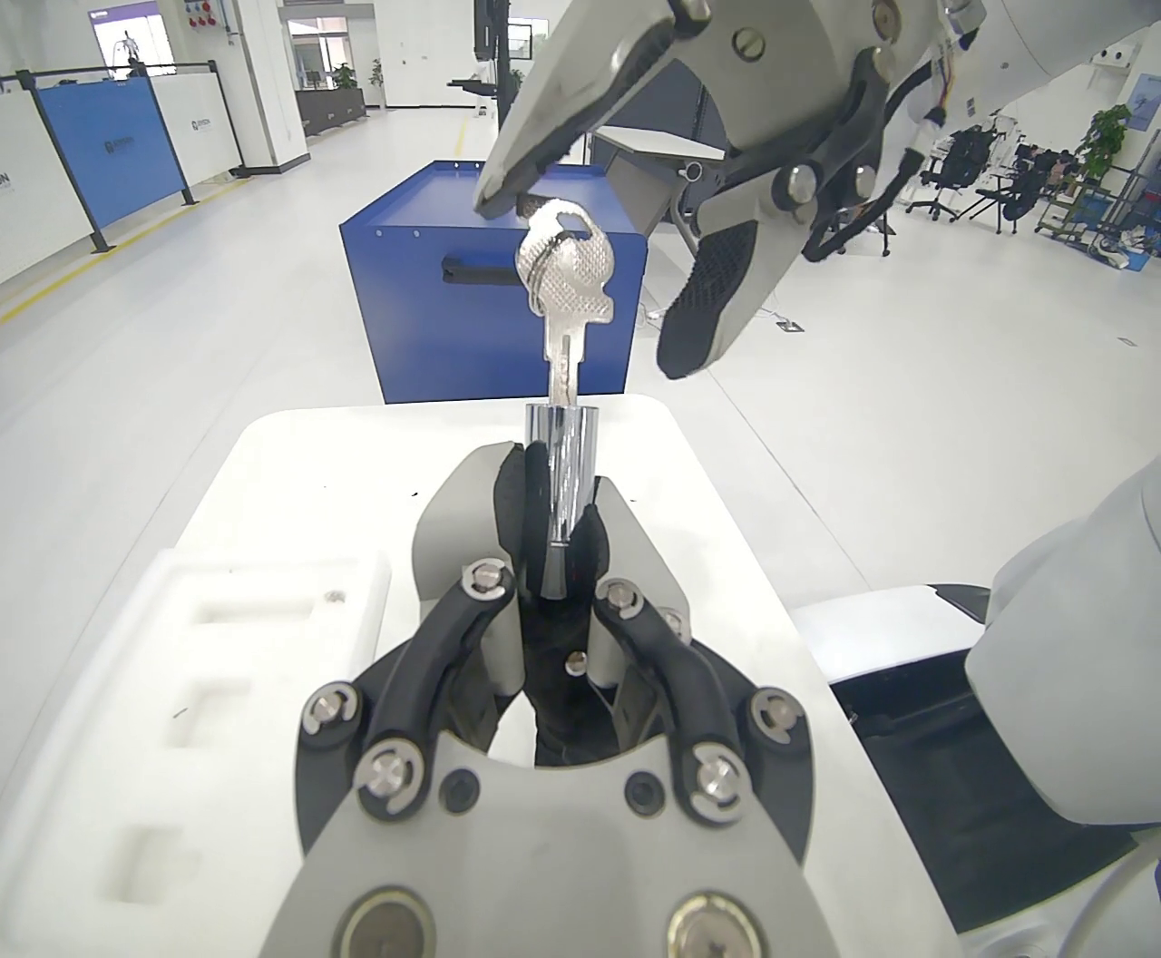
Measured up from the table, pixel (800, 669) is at 0.0 centimetres.
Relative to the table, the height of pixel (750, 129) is 35.3 centimetres.
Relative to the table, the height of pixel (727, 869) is 29.1 centimetres.
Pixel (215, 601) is 3.0 centimetres above the table.
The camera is 35.7 centimetres above the table.
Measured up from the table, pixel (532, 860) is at 29.0 centimetres.
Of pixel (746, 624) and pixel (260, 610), pixel (260, 610) is higher.
